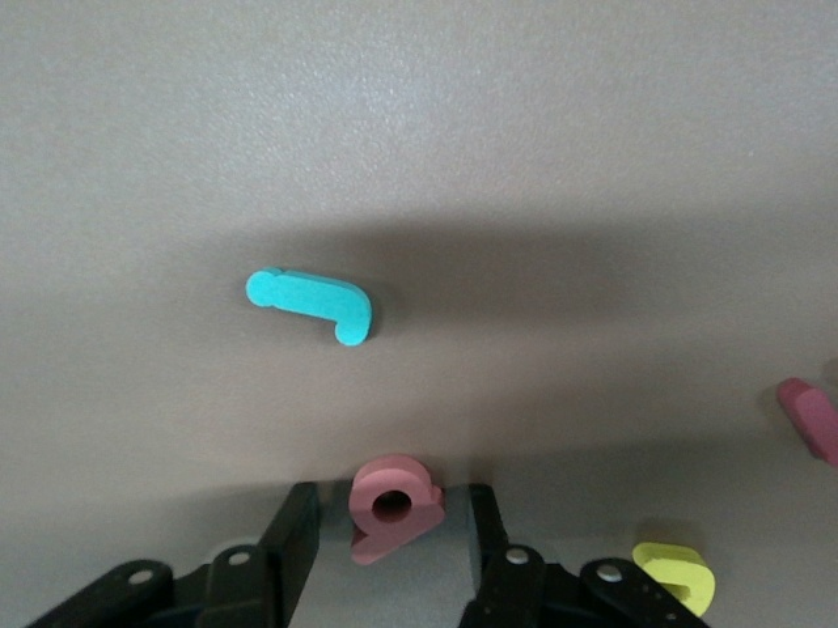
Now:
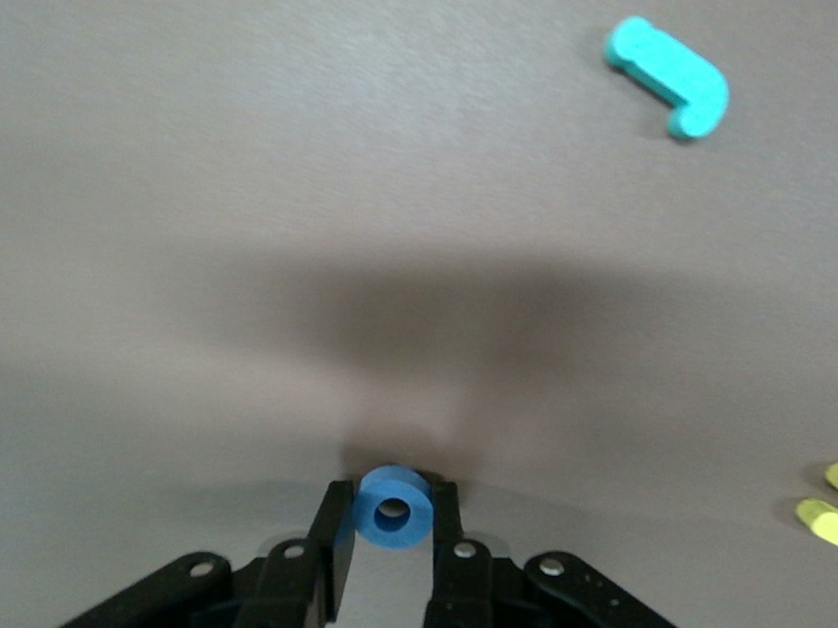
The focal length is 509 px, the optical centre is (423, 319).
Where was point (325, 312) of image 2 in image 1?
hidden
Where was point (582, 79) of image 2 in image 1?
[249, 321]
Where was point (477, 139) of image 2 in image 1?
[187, 396]
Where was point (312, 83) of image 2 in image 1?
[31, 398]
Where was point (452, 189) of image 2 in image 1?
[187, 441]
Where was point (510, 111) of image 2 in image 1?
[203, 366]
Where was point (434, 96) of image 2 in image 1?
[135, 375]
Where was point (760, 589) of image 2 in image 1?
out of view
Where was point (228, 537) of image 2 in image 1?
out of view
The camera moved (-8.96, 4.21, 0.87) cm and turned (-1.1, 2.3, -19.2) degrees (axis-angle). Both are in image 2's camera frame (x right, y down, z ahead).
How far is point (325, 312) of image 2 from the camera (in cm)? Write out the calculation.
In image 1: hidden, so can't triangulate
Estimated depth ≈ 14.6 cm
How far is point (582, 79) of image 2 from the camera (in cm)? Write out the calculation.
In image 1: (249, 321)
Lens distortion: small
With the camera's turn undone = (249, 321) rotated by (1.1, -2.3, 19.2) degrees = (237, 250)
Shift in x = 237 - 582 = -345 px
Pixels from centre = 237 - 423 = -186 px
Depth = (focal length * move right - pixels from centre * move ahead) / shift = (509 * (-8.96) - (-186) * 0.87) / (-345) = (-4560.64 - (-161.82)) / (-345) = -4398.82 / (-345) = 12.8 cm
